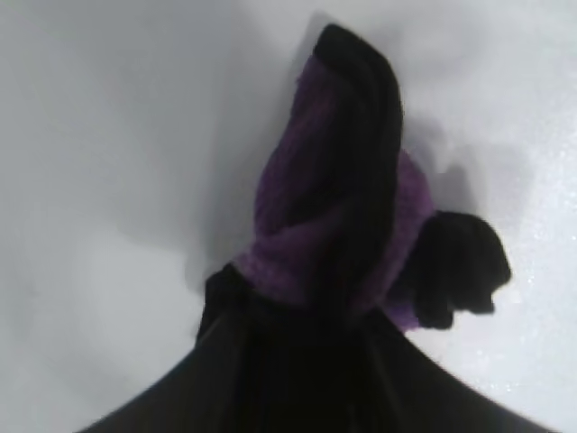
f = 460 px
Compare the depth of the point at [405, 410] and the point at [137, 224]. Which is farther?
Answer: point at [137, 224]
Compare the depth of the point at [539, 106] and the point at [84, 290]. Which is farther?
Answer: point at [84, 290]
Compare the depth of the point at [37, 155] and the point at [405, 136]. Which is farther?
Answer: point at [37, 155]
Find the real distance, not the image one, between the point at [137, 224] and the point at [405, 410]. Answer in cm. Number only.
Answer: 12.1
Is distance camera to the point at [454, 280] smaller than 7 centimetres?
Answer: No.
